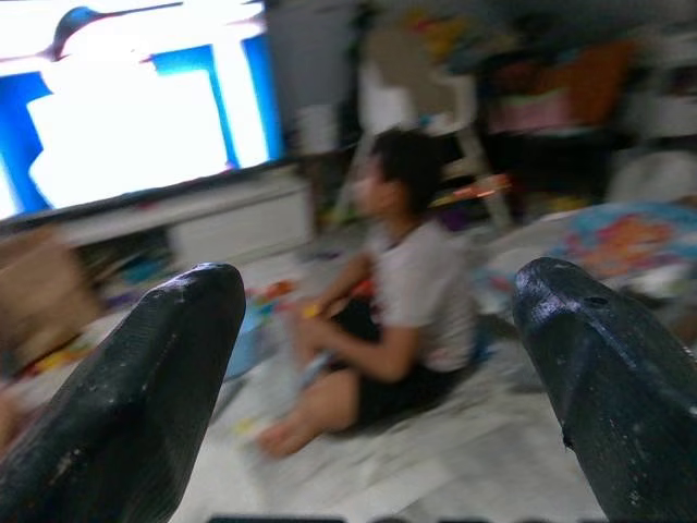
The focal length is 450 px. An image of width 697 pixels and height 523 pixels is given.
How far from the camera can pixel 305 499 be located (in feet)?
3.093

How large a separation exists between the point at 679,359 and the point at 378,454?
105.1 centimetres

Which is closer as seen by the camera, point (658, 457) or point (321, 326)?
point (658, 457)

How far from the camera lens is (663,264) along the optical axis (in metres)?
1.125

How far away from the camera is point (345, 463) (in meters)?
1.009

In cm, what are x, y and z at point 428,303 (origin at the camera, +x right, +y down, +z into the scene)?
(17.4, 9.2, 98.6)

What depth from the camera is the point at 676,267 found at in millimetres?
1073

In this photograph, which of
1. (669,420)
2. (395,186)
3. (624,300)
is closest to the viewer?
(669,420)

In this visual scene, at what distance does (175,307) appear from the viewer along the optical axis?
0.242 ft

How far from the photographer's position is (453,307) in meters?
1.054

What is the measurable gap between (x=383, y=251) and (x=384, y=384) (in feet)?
1.040

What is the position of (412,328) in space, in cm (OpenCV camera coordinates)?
(13.5, 14.5, 97.1)

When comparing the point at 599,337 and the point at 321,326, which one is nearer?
the point at 599,337

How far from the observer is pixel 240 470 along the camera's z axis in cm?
101.0

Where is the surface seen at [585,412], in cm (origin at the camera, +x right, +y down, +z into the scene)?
(4.1, 2.6, 7.7)

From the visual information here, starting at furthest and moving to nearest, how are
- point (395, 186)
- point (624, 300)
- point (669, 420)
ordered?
point (395, 186)
point (624, 300)
point (669, 420)

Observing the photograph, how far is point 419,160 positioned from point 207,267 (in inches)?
35.80

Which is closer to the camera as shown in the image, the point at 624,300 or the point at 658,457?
the point at 658,457

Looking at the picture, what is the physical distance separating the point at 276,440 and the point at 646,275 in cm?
97.1

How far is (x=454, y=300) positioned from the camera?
1050 mm

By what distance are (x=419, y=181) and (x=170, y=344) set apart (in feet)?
3.058

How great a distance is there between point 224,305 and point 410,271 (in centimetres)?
90.3

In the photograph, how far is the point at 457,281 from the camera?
41.21 inches
